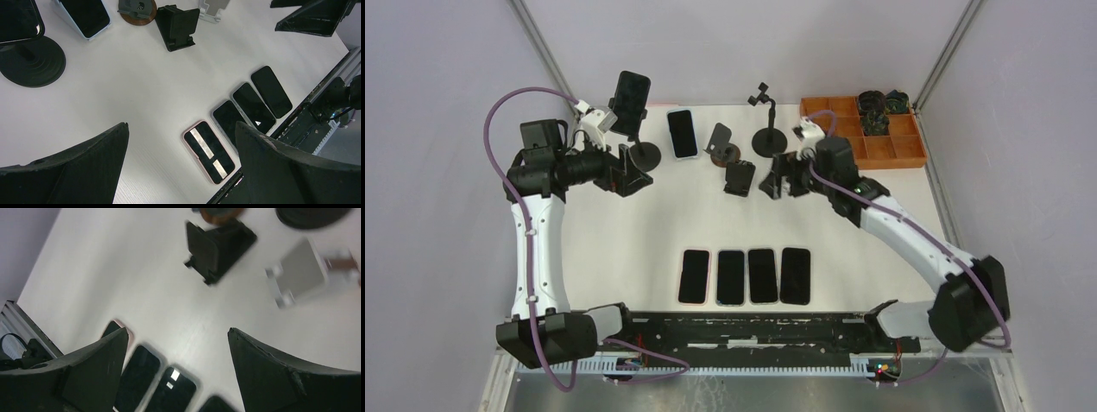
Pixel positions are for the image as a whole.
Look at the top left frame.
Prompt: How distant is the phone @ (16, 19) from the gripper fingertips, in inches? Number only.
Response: 6.8

